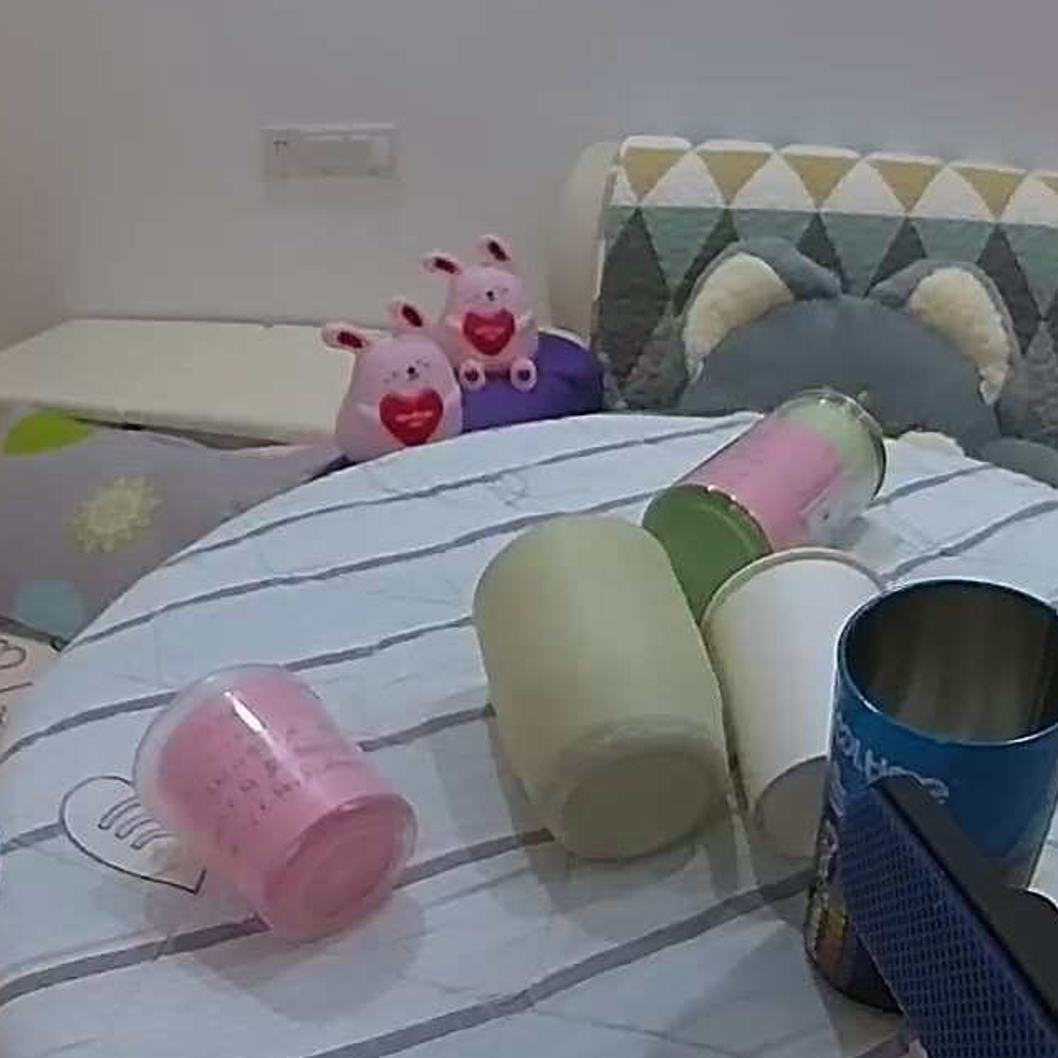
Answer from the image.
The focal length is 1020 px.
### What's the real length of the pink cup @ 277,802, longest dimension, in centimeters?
approx. 8.8 cm

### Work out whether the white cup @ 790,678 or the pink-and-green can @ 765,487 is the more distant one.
the pink-and-green can

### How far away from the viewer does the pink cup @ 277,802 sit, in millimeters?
approx. 272 mm

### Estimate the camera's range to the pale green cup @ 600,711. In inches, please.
approx. 11.5 in

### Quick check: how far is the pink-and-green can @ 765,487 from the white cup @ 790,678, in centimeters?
approx. 12.3 cm

